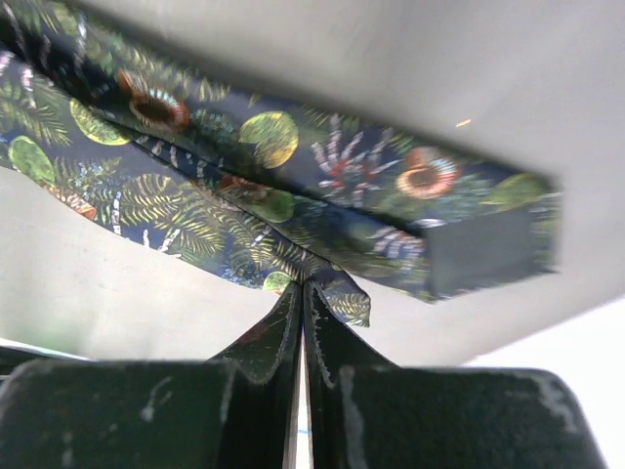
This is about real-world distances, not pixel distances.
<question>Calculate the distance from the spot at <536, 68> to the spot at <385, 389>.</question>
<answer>About 0.111 meters.</answer>
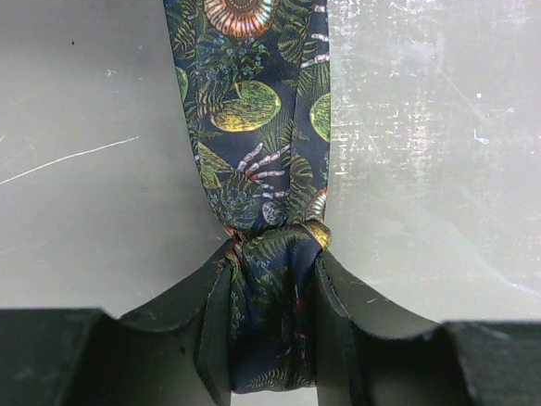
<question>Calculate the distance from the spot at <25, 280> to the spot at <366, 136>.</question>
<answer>About 0.158 meters.</answer>
